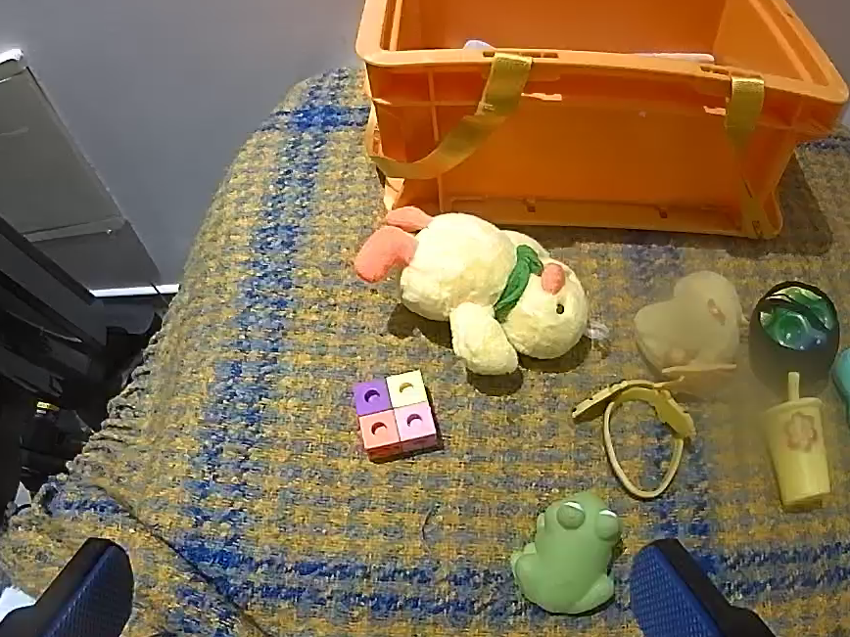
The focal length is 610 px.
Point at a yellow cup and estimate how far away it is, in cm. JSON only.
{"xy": [792, 427], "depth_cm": 28.5}
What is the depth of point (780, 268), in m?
0.361
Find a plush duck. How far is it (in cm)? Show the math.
Pixel: (498, 290)
Endpoints: (393, 210), (561, 354)
Apparent size = sqrt((561 - 393)^2 + (354 - 210)^2) = 221 px
True size ≈ 13.1 cm
Distance from the camera = focal length * true size / apparent size = 610 * 13.1 / 221 = 36.2 cm
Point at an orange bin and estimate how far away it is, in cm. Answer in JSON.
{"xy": [575, 122], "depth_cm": 32.2}
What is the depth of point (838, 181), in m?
0.394
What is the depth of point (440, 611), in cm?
29.6
